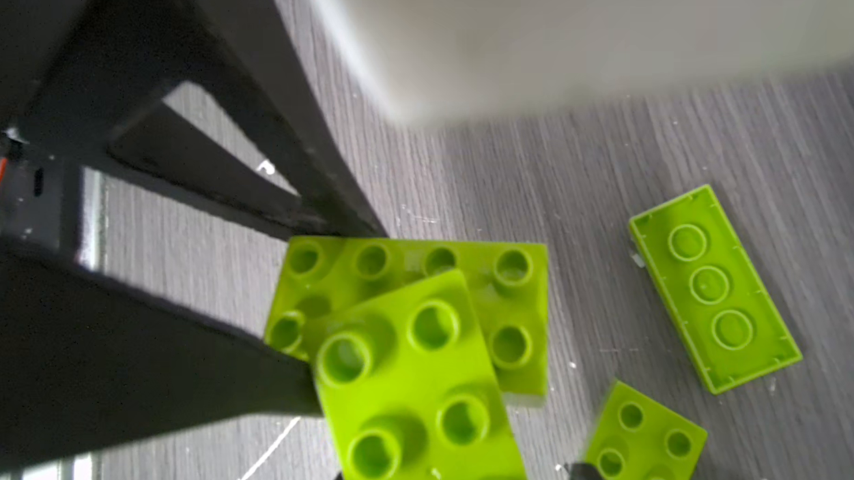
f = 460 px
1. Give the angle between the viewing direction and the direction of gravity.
around 20°
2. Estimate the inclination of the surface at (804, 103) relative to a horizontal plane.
around 0°
